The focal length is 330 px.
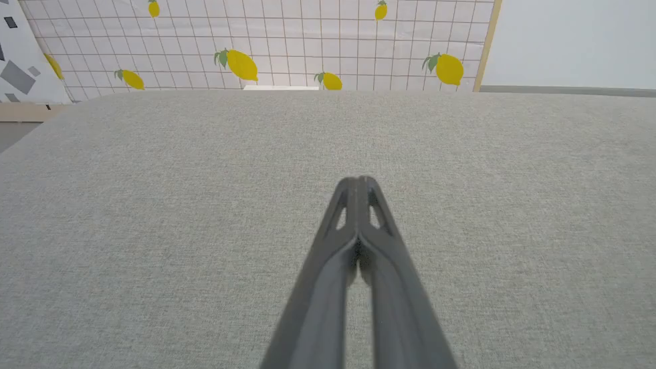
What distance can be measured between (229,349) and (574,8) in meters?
1.248

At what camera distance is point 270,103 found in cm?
40.9

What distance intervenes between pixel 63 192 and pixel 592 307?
0.413 metres

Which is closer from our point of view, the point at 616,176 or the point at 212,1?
the point at 616,176

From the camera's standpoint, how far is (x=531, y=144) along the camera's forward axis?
0.316m

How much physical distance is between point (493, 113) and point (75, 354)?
0.425m

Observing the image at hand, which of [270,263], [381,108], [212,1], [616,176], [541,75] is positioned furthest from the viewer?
[541,75]

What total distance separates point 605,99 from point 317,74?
2.281 feet

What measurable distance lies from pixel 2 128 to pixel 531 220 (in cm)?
159.2

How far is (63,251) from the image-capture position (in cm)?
24.3

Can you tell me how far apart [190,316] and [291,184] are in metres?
0.122

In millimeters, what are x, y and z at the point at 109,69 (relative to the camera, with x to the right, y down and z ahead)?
(-654, -345, 972)

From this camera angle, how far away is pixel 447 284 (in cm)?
20.6

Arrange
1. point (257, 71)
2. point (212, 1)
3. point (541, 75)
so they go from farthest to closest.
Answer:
point (541, 75) > point (257, 71) > point (212, 1)

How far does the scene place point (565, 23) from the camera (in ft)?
3.064

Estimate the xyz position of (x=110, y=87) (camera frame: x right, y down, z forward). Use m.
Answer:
(-0.669, -0.300, 1.003)

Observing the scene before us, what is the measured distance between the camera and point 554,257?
0.216 metres

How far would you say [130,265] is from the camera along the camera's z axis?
0.756ft

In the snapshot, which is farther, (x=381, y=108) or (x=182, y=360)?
(x=381, y=108)

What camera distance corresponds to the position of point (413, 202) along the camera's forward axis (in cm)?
25.6

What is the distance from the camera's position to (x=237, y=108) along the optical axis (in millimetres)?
400

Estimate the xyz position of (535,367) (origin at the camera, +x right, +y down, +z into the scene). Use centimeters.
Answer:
(11.2, 9.9, 17.2)

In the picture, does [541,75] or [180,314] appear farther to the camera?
[541,75]
